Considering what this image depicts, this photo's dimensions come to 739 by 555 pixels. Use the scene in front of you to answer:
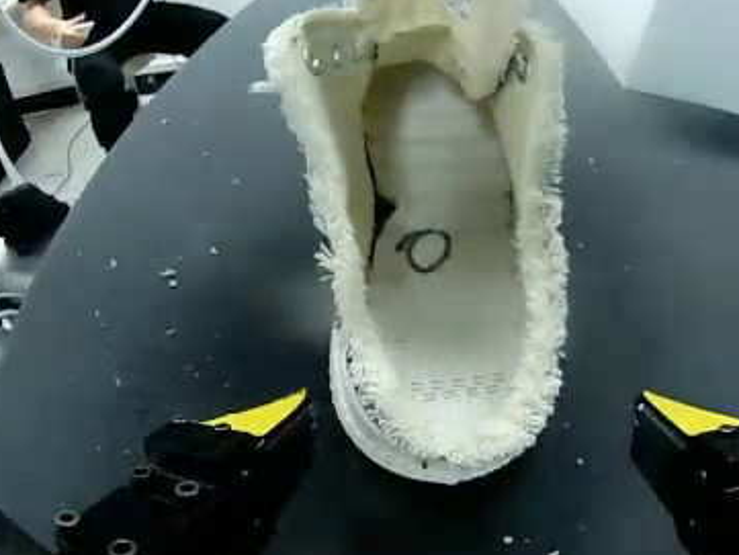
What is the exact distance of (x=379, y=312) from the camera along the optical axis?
0.536 feet

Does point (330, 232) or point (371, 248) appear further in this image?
point (371, 248)

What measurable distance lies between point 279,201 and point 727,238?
0.846ft

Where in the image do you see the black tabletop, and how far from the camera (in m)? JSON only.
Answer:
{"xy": [703, 236], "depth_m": 0.193}

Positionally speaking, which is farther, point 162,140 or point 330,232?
point 162,140

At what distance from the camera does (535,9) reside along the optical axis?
0.401 metres

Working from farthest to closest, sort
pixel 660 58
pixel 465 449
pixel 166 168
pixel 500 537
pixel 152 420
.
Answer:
pixel 660 58, pixel 166 168, pixel 152 420, pixel 500 537, pixel 465 449

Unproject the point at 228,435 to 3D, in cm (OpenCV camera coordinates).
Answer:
(-3.1, 3.3, 8.4)

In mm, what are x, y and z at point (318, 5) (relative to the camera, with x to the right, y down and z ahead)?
(-71, -284, 395)

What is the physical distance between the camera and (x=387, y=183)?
7.91 inches

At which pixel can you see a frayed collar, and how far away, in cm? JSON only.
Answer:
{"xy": [437, 236], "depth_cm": 18.3}

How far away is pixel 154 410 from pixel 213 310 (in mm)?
51

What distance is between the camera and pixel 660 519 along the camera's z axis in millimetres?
116

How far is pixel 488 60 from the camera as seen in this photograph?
14.6 centimetres

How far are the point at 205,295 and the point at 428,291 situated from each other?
98mm

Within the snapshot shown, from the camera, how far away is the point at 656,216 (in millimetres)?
203

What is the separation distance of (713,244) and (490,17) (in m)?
0.182

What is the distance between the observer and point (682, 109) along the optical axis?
27.6cm

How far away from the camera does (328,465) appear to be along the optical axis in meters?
0.141
